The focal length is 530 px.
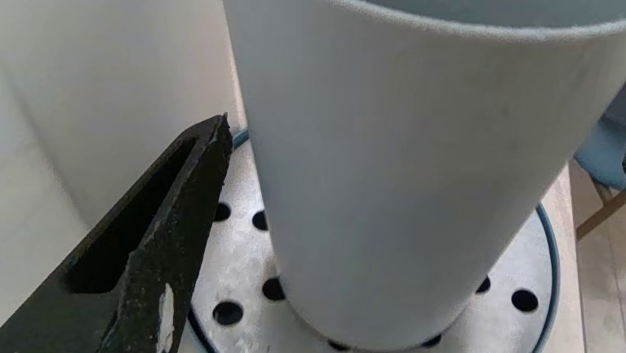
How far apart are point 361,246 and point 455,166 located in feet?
0.104

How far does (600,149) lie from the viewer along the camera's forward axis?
74.3 centimetres

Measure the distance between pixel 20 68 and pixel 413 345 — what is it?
0.373 feet

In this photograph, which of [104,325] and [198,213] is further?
[198,213]

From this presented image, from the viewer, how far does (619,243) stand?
113.6 centimetres

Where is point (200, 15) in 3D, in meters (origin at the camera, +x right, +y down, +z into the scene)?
(-0.032, -0.047, 0.158)

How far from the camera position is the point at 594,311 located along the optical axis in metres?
1.030

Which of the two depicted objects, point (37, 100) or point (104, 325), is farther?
point (37, 100)

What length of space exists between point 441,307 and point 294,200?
0.165ft

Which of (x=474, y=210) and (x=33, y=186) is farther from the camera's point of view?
(x=33, y=186)

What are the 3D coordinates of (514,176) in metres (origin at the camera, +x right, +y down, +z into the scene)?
(0.034, 0.000, 0.085)

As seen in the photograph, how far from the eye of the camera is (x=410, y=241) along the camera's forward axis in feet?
0.328

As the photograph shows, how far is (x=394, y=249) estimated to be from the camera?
0.103m

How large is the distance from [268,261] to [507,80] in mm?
118

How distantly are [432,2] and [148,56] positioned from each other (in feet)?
0.239

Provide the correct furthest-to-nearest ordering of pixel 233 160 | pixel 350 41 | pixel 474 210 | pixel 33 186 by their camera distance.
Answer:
1. pixel 233 160
2. pixel 33 186
3. pixel 474 210
4. pixel 350 41

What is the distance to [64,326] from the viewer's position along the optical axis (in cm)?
7.7

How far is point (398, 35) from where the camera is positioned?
0.063 meters

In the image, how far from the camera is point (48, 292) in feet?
0.270

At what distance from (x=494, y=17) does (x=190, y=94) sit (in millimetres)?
91

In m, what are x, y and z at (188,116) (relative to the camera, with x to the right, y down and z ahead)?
(-0.037, -0.018, 0.167)

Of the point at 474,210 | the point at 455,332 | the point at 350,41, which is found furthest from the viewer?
the point at 455,332

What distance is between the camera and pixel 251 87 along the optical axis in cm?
9.4
